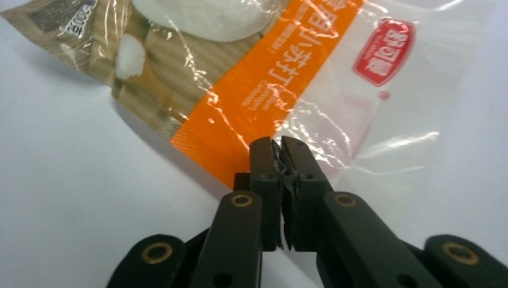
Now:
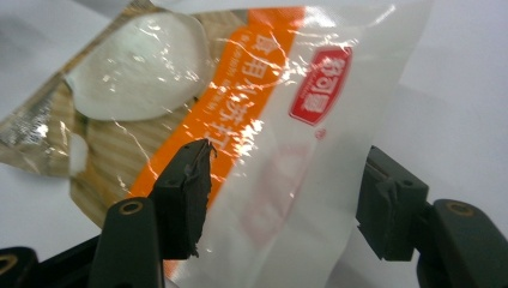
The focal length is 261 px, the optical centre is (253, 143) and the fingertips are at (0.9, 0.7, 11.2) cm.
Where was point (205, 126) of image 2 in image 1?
[269, 62]
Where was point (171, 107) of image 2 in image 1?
[237, 36]
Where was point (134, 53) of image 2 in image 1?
out of view
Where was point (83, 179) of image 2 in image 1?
[137, 84]
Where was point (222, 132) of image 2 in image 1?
[286, 71]
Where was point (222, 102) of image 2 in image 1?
[286, 44]
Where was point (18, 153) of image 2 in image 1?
[54, 40]
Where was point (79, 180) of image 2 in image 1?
[131, 84]
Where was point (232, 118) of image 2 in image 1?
[296, 61]
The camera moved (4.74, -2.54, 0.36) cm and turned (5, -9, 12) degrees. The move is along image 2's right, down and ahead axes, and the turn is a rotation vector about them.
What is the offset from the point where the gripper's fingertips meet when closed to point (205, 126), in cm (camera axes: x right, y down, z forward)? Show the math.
In image 1: (269, 62)
Lens distortion: small
Corrected for the turn = (269, 62) rotated by (-5, 9, -12) degrees = (295, 79)
Parallax in x = 295 - 205 = 90 px
Pixels from centre = 295 - 253 = 42 px
Depth = (focal length × move right - pixels from centre × move ahead) / parallax = (261 × 4.74 - 42 × 0.36) / 90 = (1237.14 - 15.12) / 90 = 1222.02 / 90 = 13.6 cm
Right of the camera = (x - centre x) × depth / focal length = (205 - 253) × 13.6 / 261 = -2.5 cm
Down from the camera = (y - centre y) × depth / focal length = (126 - 143) × 13.6 / 261 = -0.9 cm
Offset = (right, down, depth) - fingertips = (-2.5, -0.9, 13.6) - (0.9, 0.7, 11.2) = (-3.4, -1.6, 2.4) cm
Would the fingertips close on that exact spot? no
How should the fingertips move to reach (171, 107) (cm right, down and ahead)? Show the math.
In image 1: (237, 36)
Lens distortion: small
Corrected for the turn = (237, 36) rotated by (-5, 9, -12) degrees = (259, 63)
Parallax in x = 259 - 171 = 88 px
Pixels from centre = 259 - 253 = 6 px
Depth = (focal length × move right - pixels from centre × move ahead) / parallax = (261 × 4.74 - 6 × 0.36) / 88 = (1237.14 - 2.16) / 88 = 1234.98 / 88 = 14.0 cm
Right of the camera = (x - centre x) × depth / focal length = (171 - 253) × 14.0 / 261 = -4.4 cm
Down from the camera = (y - centre y) × depth / focal length = (107 - 143) × 14.0 / 261 = -1.9 cm
Offset = (right, down, depth) - fingertips = (-4.4, -1.9, 14.0) - (0.9, 0.7, 11.2) = (-5.3, -2.6, 2.8) cm
Would the fingertips close on that exact spot? no
